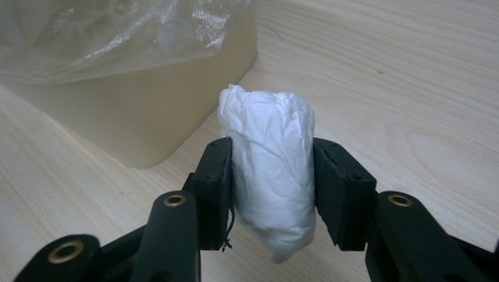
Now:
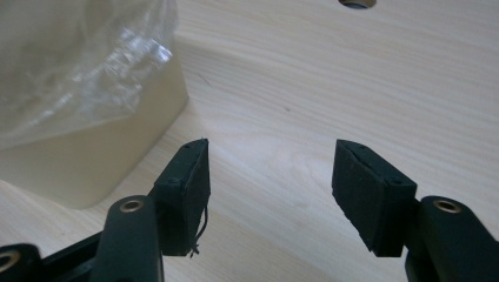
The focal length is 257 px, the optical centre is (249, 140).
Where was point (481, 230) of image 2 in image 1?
on the gripper
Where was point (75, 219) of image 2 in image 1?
[135, 178]
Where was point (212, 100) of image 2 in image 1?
[286, 57]
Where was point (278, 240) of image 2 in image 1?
hidden
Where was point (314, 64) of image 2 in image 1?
[413, 18]
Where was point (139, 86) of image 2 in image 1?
[226, 18]
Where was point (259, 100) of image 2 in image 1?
[343, 59]
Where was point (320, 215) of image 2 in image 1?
[427, 204]
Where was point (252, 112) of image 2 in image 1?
[335, 73]
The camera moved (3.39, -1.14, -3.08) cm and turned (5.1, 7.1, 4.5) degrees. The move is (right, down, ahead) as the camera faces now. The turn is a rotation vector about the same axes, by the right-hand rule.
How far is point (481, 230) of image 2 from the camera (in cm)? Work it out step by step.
Same point in image 1: it moves with the camera, so can't triangulate
Estimated depth ≈ 5.7 cm
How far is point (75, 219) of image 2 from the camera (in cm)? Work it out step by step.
Same point in image 1: (135, 178)
Lens distortion: small
Without the rotation = (135, 178) rotated by (-5.1, -7.1, -4.5) degrees = (96, 216)
Parallax in x = 96 - 75 = 21 px
Pixels from centre = 96 - 249 = -153 px
Depth = (focal length · move right - pixels from centre · move ahead) / parallax = (257 · 3.39 - (-153) · (-3.08)) / 21 = (871.23 - 471.24) / 21 = 399.99 / 21 = 19.0 cm
